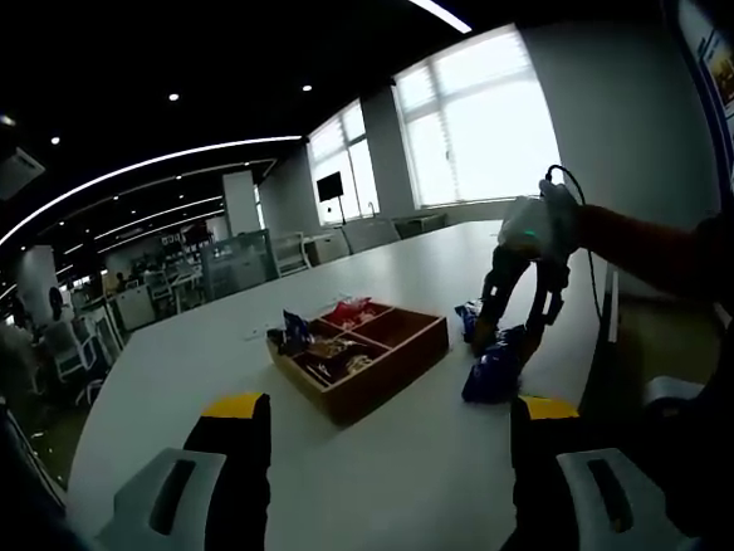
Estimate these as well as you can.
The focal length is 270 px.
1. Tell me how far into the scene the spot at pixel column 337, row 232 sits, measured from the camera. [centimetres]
roughly 380.6 cm
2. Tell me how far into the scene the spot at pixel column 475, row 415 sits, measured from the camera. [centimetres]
roughly 22.2 cm
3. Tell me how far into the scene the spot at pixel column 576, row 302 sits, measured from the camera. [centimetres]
roughly 37.0 cm
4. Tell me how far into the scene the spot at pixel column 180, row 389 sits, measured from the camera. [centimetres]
roughly 34.9 cm
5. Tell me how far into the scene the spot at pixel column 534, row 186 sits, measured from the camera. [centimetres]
roughly 189.8 cm
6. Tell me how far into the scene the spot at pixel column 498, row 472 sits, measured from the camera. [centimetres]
roughly 14.8 cm
